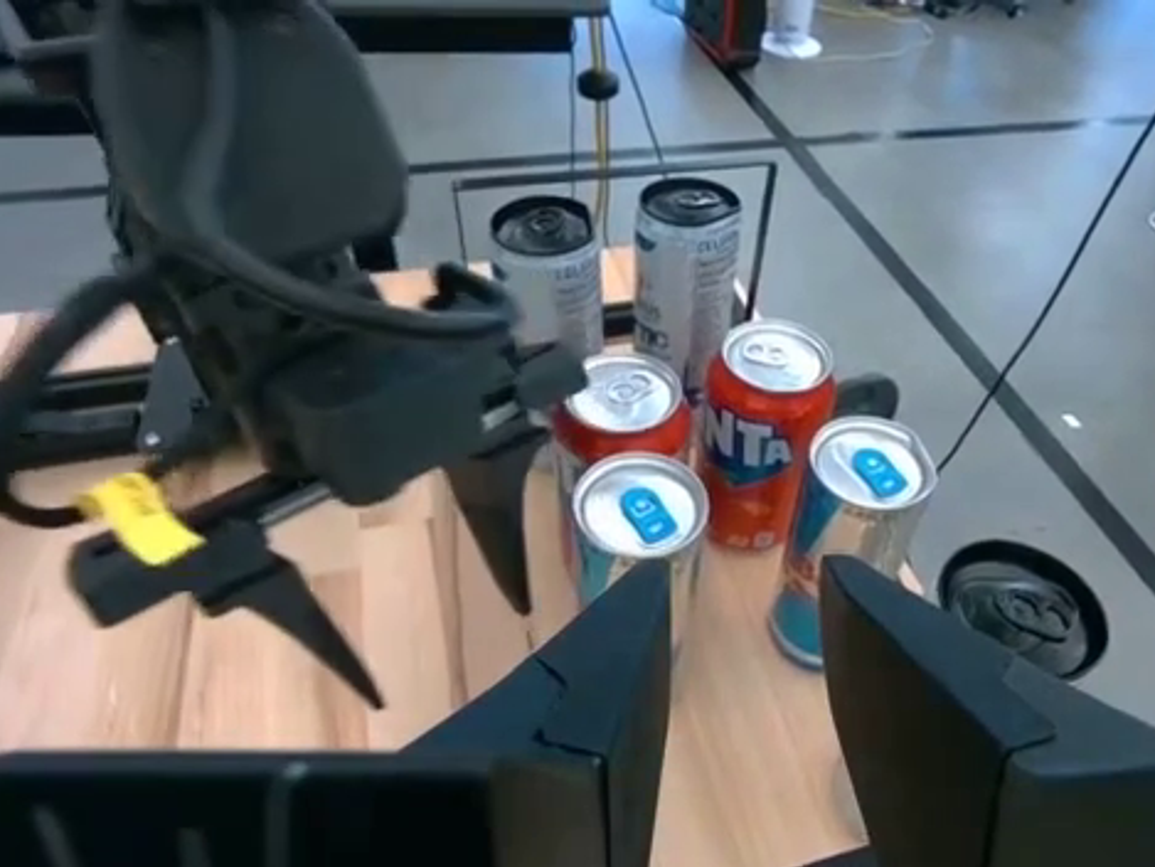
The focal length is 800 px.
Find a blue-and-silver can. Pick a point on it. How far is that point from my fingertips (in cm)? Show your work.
Where the fingertips would meet: at (755, 582), depth: about 10.9 cm
Blue-and-silver can: at (873, 469), depth: about 32.8 cm
Forward = object depth - fingertip depth = 32.8 - 10.9 = 21.9 cm
Right of the fingertips: about 7.0 cm
Down from the fingertips: about -0.9 cm
Distance = sqrt(forward^2 + right^2 + down^2) = sqrt(21.9^2 + 7.0^2 + (-0.9)^2) = 23.0 cm
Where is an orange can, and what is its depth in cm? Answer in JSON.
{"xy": [769, 378], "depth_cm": 38.3}
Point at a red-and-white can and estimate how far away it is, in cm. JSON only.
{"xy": [626, 415], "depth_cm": 35.8}
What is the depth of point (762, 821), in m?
0.356
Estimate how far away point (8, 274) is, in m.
2.043
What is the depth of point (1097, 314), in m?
2.262
